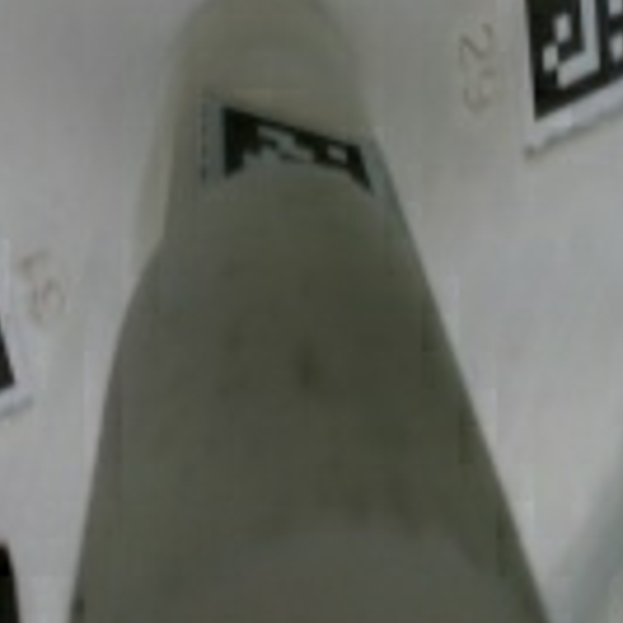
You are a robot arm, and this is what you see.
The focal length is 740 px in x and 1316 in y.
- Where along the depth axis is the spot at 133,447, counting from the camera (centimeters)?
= 6.5
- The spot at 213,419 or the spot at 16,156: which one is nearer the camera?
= spot at 213,419
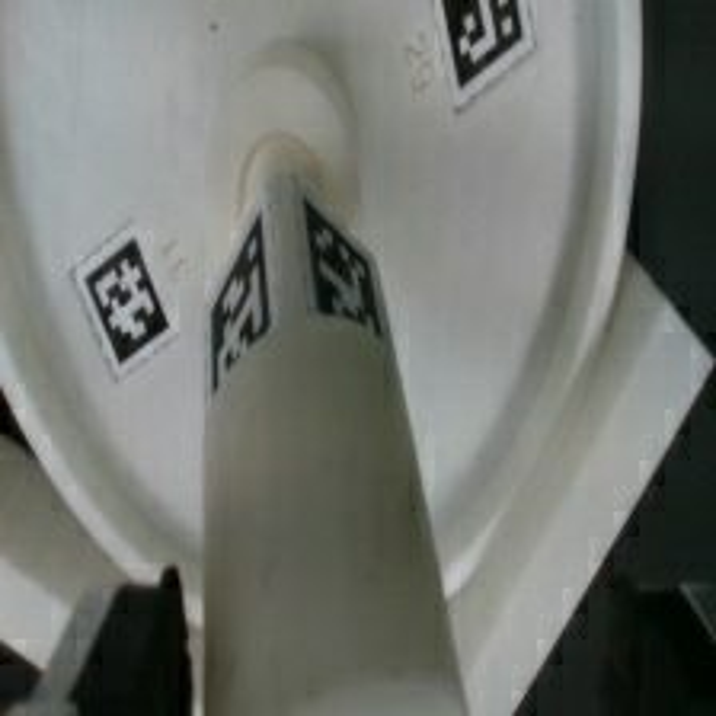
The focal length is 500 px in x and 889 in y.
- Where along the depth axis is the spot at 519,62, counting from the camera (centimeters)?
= 15.2
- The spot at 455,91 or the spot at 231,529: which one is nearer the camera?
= spot at 231,529
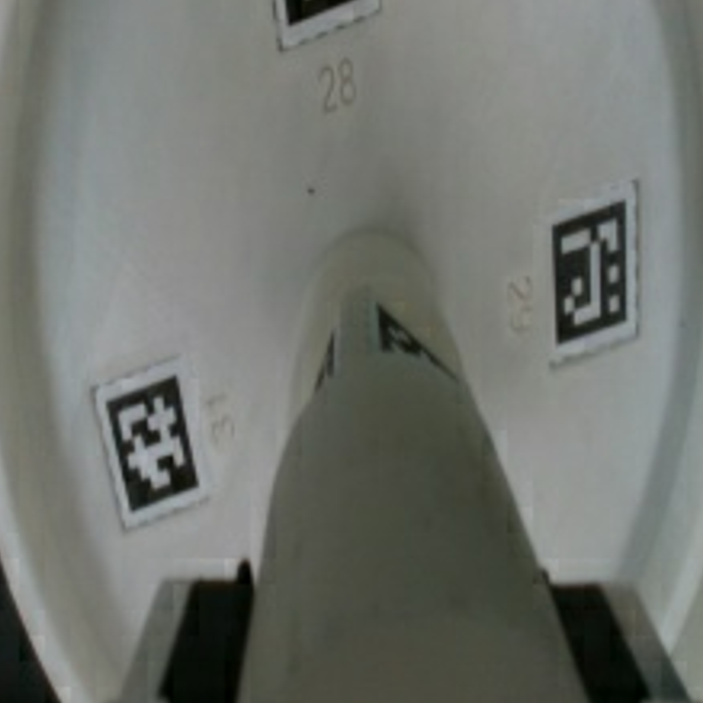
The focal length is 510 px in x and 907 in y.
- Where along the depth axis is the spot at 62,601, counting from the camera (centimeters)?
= 15.6
